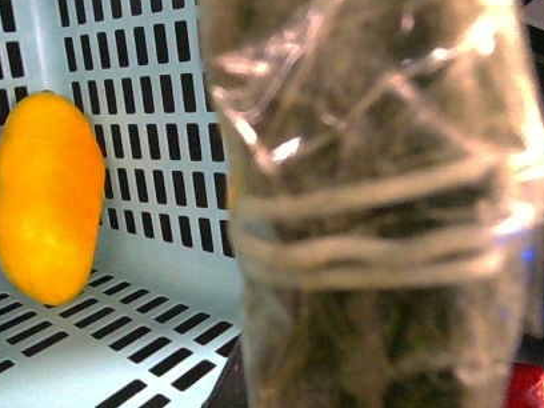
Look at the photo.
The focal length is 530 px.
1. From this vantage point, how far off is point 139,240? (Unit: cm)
32.6 cm
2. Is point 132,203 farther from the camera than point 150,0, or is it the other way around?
point 132,203
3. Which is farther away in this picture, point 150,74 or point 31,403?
point 150,74
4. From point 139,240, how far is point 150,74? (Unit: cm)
10.3 cm
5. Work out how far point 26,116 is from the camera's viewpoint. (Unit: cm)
28.0 cm
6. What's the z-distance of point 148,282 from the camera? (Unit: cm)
32.2 cm
